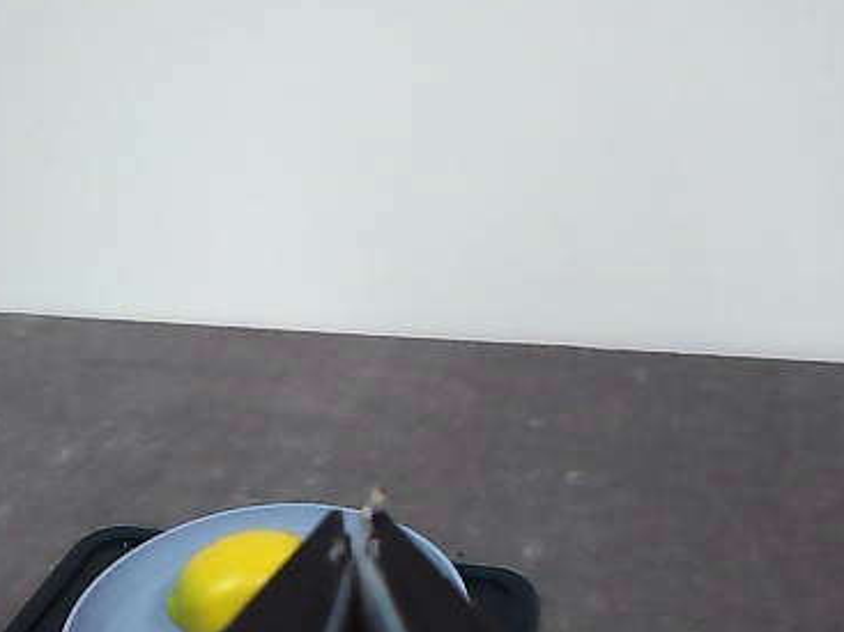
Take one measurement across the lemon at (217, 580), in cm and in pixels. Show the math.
True span ≈ 6.0 cm
Edges: (177, 625), (264, 530)
Apparent span = √((264 - 177)² + (625 - 530)²) = 129 px
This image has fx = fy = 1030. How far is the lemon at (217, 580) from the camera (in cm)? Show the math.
Depth = focal length · true span / apparent span = 1030 · 6.0 / 129 = 47.9 cm
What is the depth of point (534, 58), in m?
0.74
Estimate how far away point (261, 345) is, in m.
0.85
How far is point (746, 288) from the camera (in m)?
0.77
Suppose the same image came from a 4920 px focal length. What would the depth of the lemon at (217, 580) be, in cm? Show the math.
Depth = focal length · true span / apparent span = 4920 · 6.0 / 129 = 228.8 cm
